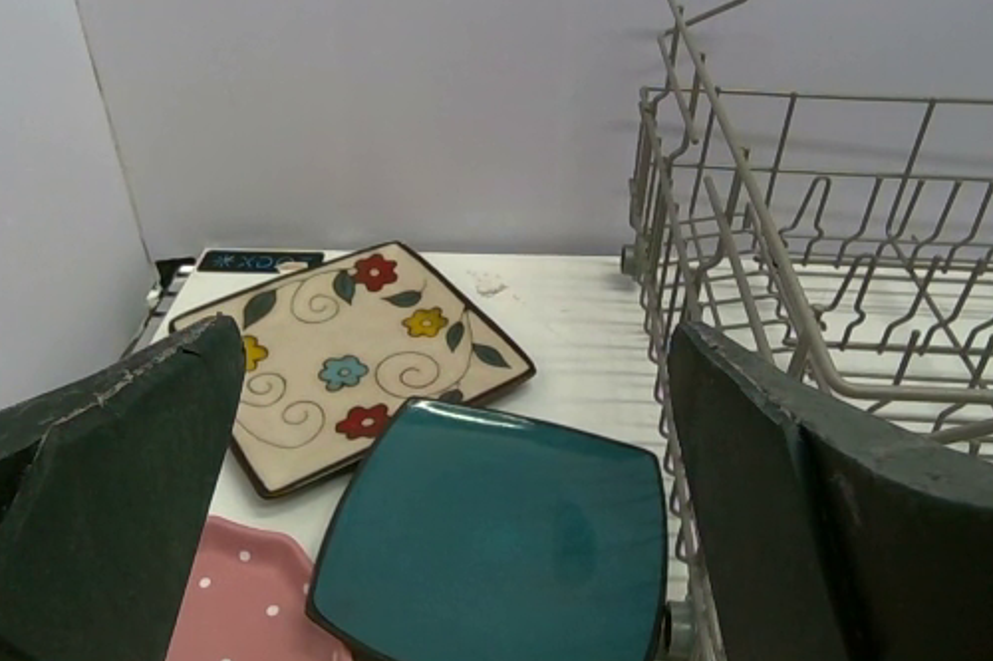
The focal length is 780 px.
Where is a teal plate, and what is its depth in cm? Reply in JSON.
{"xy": [491, 558], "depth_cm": 43.2}
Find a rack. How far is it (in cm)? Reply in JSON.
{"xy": [938, 280], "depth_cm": 66.0}
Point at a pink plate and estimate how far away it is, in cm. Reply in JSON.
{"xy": [249, 658], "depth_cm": 39.1}
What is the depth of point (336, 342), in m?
0.599
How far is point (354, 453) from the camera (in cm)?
50.3
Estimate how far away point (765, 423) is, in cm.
9.6
